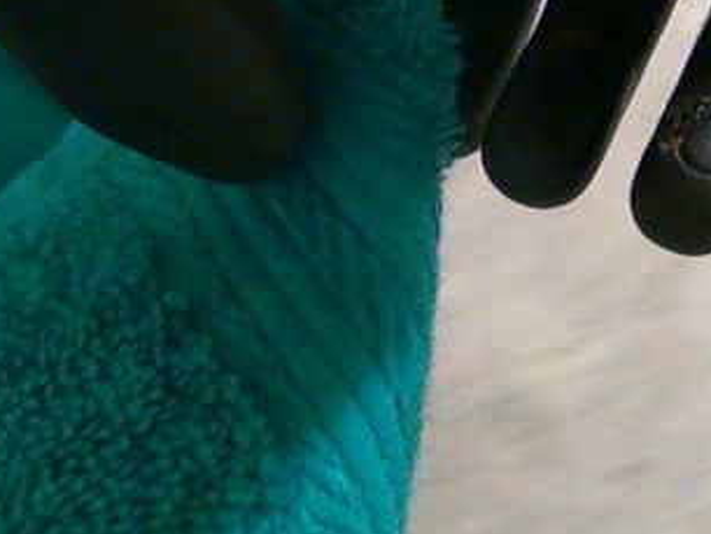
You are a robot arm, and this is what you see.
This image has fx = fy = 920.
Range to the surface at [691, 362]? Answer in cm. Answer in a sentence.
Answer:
From where the picture was taken, the surface at [691, 362] is about 59.8cm away.
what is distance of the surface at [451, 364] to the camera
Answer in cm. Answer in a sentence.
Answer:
Along the camera's viewing axis, the surface at [451, 364] is 58.7cm out.
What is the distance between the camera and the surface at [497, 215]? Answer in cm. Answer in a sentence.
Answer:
The camera sees the surface at [497, 215] at a depth of 61.0cm.
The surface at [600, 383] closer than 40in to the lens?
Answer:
yep
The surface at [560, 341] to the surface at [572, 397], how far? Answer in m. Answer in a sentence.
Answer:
The 3D distance between the surface at [560, 341] and the surface at [572, 397] comes to 0.036m.
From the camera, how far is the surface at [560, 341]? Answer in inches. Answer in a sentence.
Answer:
Measured from the camera, the surface at [560, 341] is 23.4in away.
